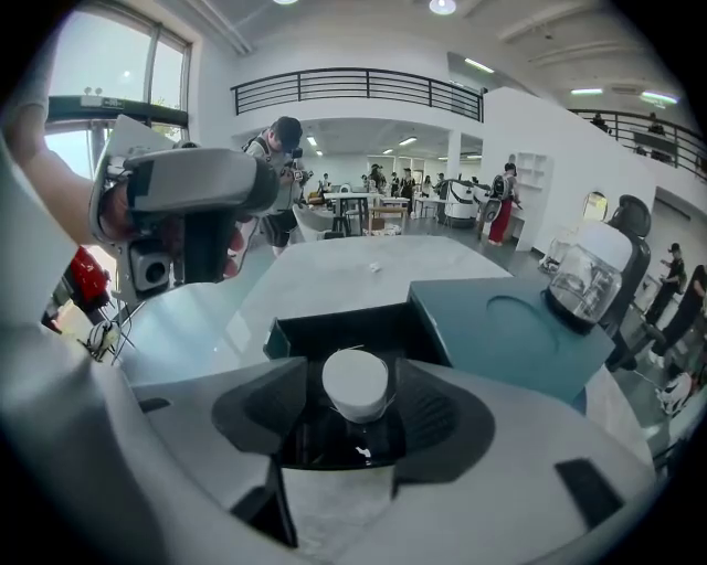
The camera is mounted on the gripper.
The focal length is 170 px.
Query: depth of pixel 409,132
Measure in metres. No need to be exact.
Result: Its depth is about 3.18 metres.
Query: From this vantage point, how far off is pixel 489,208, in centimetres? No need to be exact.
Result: About 235 centimetres.
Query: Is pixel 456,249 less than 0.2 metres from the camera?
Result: no
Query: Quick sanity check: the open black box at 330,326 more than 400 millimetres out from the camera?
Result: no
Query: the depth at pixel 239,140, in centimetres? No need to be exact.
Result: It's about 258 centimetres away.
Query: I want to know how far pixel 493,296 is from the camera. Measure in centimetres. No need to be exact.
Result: Depth: 14 centimetres.
